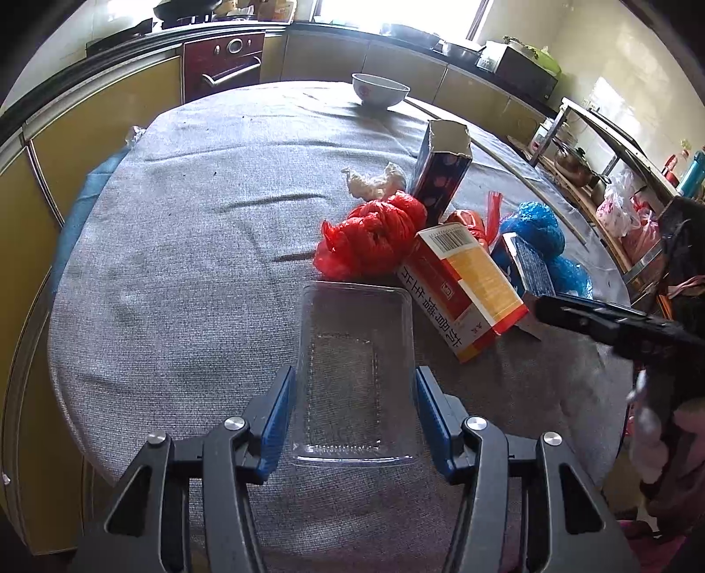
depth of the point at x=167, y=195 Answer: 0.234 meters.
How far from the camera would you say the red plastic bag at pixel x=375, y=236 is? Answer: 0.186 meters.
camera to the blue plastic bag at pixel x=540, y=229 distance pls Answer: 0.227 meters.
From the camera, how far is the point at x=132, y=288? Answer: 0.171 meters.
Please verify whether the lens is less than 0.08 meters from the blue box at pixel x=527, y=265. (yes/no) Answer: No.
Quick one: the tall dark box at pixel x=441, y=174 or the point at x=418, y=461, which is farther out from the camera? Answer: The tall dark box at pixel x=441, y=174.
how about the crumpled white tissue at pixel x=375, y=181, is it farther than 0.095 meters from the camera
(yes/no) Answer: Yes.
